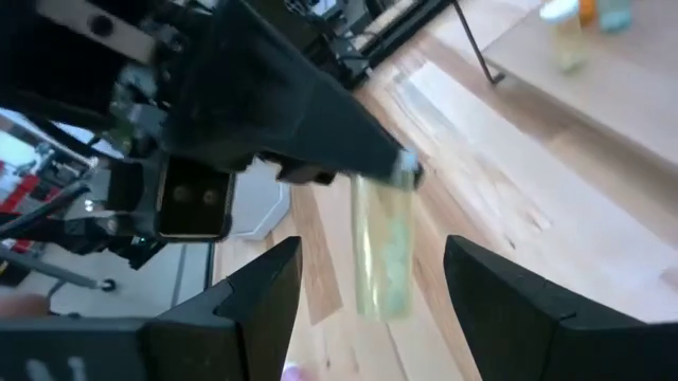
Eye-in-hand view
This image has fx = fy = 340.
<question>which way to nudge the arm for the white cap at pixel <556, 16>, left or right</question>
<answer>right</answer>
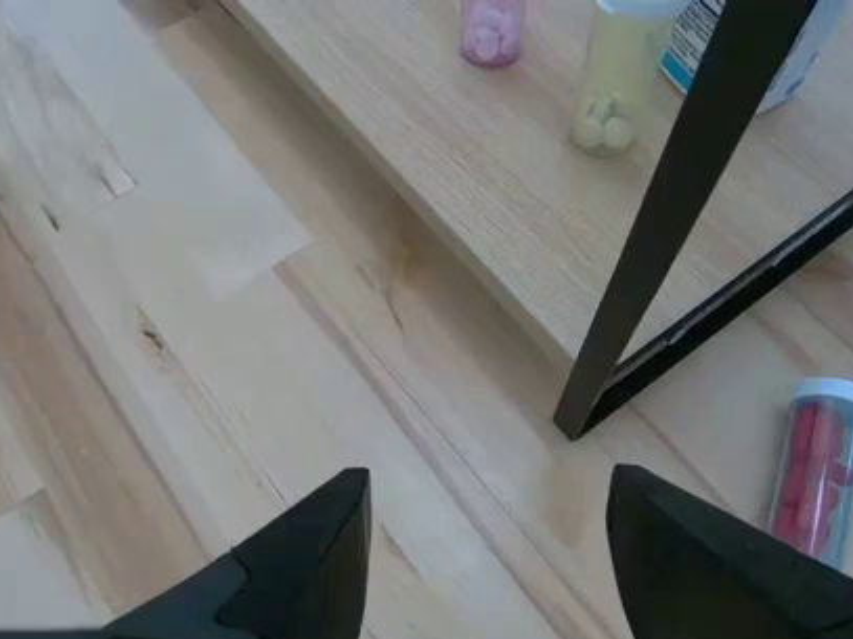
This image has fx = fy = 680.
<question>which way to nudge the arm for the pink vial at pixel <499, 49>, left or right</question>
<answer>right</answer>
